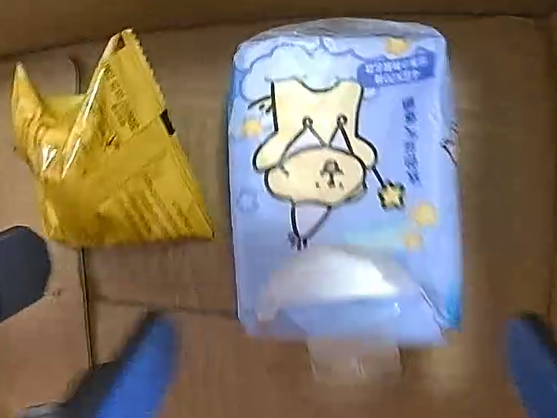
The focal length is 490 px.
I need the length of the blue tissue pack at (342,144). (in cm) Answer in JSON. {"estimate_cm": 9.5}
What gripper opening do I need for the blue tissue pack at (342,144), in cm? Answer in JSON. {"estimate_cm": 6.7}
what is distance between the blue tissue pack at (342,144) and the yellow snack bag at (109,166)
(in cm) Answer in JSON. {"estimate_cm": 7.6}
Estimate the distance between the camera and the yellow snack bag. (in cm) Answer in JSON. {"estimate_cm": 14.7}
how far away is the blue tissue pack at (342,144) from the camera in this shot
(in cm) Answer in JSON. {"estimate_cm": 14.0}
